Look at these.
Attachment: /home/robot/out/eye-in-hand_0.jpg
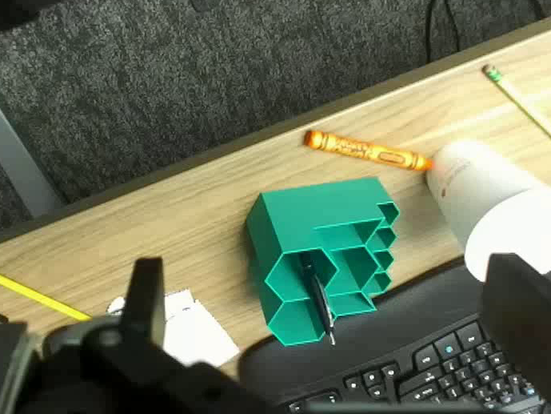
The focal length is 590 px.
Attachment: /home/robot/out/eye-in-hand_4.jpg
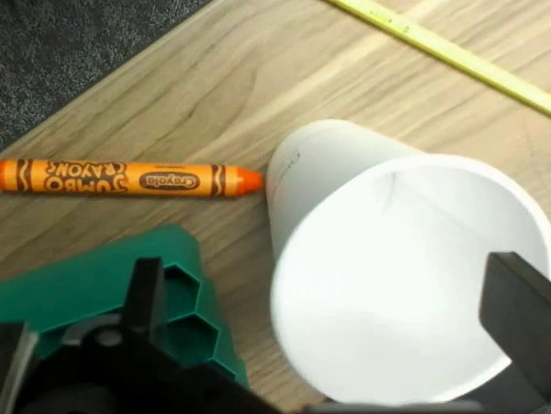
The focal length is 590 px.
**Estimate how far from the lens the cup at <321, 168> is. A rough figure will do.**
0.2 metres.

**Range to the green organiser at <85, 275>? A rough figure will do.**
0.3 metres.

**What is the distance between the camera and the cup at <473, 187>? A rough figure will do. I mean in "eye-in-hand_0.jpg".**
0.5 metres.

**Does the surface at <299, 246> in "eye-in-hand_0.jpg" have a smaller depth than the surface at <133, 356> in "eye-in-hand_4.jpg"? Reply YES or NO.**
NO.

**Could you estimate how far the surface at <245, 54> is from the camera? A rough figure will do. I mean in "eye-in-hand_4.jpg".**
0.3 metres.

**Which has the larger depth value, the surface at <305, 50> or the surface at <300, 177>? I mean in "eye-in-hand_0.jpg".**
The surface at <305, 50>.

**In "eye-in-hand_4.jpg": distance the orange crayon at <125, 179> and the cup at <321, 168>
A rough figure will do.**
0.1 metres.

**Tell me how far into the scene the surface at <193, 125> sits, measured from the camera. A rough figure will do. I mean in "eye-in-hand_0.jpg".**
1.3 metres.

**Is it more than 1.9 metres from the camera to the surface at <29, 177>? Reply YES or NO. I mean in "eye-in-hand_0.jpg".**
NO.

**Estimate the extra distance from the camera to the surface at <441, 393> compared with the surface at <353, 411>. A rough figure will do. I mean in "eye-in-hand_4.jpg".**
0.1 metres.

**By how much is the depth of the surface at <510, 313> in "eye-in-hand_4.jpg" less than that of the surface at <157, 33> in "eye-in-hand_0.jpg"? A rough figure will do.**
1.0 metres.

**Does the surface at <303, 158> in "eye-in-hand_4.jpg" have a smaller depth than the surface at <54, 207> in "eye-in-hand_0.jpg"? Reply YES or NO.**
YES.

